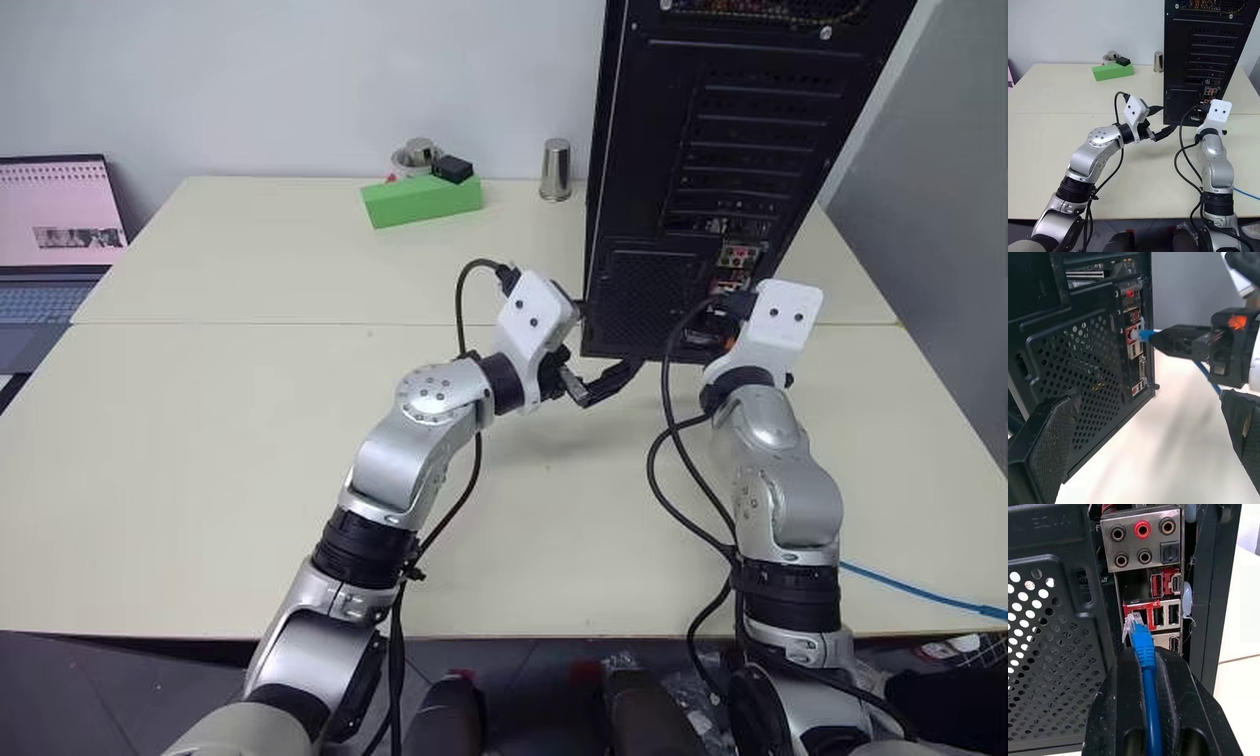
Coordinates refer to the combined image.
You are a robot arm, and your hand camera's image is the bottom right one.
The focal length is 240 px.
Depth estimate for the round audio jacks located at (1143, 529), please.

Looks like 11.6 centimeters.

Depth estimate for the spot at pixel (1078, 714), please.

Looks like 18.0 centimeters.

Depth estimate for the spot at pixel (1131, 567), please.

Looks like 12.3 centimeters.

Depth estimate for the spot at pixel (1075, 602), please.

Looks like 12.9 centimeters.

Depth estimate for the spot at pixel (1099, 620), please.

Looks like 13.7 centimeters.

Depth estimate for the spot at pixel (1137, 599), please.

Looks like 13.7 centimeters.

